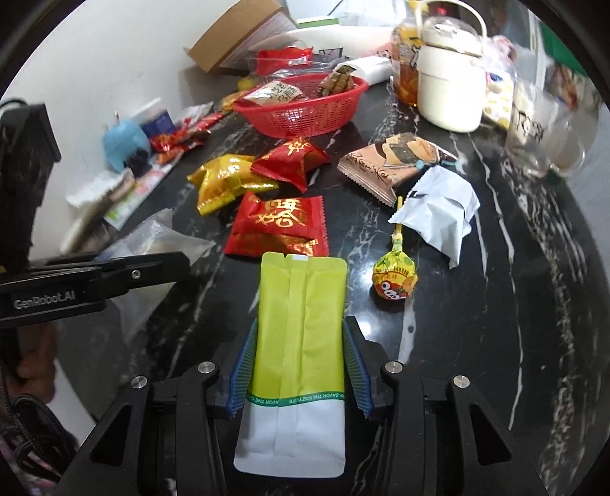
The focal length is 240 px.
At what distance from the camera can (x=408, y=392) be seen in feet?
0.203

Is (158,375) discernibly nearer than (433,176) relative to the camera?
Yes

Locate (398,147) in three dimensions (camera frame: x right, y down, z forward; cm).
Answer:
(9.0, -10.4, 18.3)

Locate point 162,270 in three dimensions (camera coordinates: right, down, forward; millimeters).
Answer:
(-80, 6, 119)

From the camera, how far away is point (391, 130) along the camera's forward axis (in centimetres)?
24.8

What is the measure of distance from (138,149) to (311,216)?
14.12 inches

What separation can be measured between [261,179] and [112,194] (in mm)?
278

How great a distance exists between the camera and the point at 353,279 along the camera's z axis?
5.69 inches

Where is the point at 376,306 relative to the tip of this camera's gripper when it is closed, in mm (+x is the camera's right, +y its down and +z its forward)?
(43, -10, 2)

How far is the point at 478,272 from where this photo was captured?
126 millimetres

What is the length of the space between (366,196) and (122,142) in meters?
0.399

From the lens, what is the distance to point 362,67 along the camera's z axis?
32.7cm

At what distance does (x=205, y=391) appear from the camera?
6.7cm

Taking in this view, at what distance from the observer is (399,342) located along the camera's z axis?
11.7cm

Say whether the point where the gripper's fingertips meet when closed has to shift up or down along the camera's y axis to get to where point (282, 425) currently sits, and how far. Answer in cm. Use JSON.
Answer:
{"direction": "down", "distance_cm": 3.7}

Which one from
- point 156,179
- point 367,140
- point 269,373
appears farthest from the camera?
point 156,179

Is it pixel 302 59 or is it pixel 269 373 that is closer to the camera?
pixel 269 373

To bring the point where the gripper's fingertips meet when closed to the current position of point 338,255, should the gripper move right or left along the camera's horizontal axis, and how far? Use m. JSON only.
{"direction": "right", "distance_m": 0.024}

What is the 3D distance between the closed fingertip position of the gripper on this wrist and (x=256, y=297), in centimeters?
3.8

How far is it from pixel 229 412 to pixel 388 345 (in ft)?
0.294

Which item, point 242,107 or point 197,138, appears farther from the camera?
point 197,138

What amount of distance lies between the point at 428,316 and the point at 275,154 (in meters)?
0.171

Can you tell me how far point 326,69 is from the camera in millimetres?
370

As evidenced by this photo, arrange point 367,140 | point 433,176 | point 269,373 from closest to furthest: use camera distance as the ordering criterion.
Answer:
point 269,373
point 433,176
point 367,140

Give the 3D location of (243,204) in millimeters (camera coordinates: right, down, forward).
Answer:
(-43, -42, 170)

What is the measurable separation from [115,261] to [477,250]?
0.743 feet

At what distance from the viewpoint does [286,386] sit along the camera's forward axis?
98 mm
